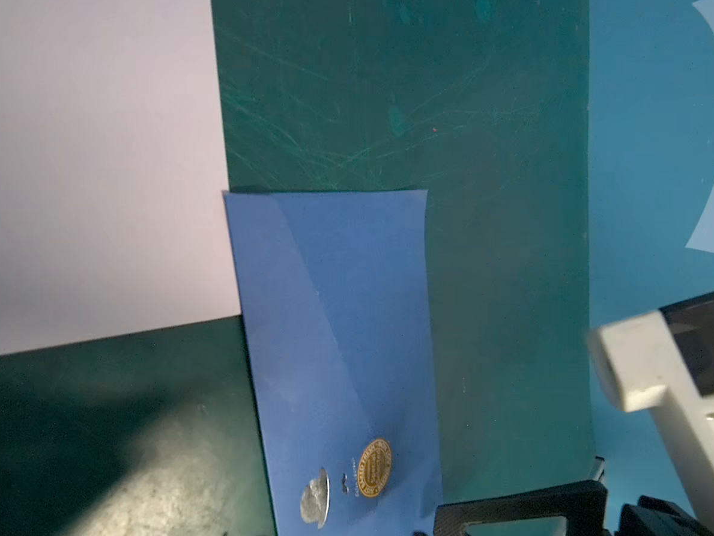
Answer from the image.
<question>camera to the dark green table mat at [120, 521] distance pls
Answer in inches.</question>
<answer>3.9</answer>
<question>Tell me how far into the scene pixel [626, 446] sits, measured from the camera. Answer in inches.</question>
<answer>18.6</answer>
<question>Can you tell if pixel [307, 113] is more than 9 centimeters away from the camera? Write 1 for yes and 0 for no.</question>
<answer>1</answer>
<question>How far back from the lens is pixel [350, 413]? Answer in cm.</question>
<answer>16.6</answer>
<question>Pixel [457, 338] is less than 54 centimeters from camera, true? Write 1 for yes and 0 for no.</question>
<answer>1</answer>
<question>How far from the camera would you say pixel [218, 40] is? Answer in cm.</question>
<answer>12.6</answer>
